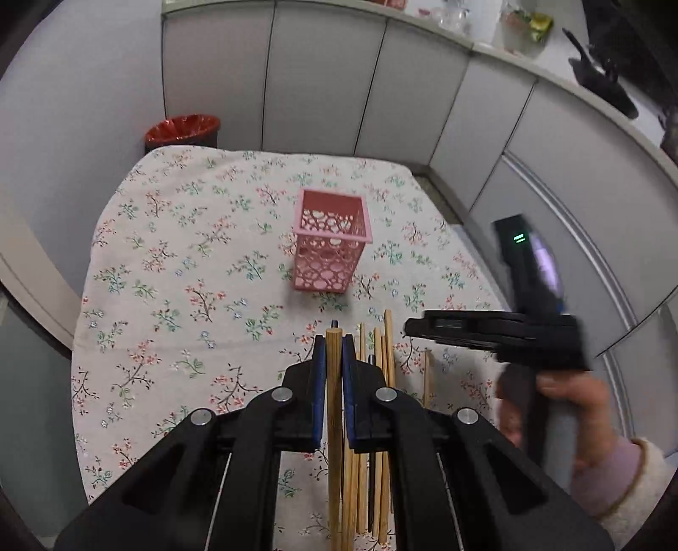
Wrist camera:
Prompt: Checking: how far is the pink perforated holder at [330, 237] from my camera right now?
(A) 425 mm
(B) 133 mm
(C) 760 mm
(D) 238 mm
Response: (D)

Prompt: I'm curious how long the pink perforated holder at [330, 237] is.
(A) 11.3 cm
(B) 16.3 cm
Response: (A)

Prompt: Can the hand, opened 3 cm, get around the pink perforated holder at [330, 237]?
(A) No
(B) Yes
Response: (A)

